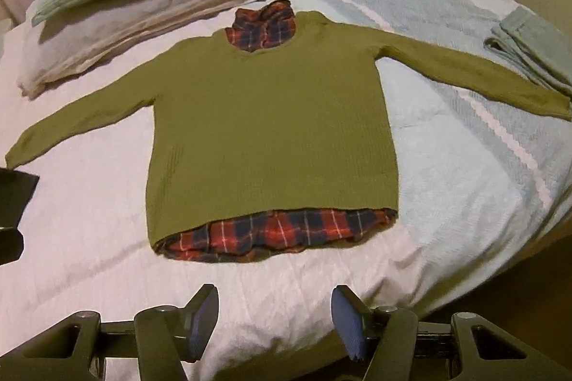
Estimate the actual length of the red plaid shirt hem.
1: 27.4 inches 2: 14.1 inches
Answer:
2
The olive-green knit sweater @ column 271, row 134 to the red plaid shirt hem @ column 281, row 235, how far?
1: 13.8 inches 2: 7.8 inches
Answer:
2
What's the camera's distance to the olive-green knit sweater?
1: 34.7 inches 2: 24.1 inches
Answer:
2
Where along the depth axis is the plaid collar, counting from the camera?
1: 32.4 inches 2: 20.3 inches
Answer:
1
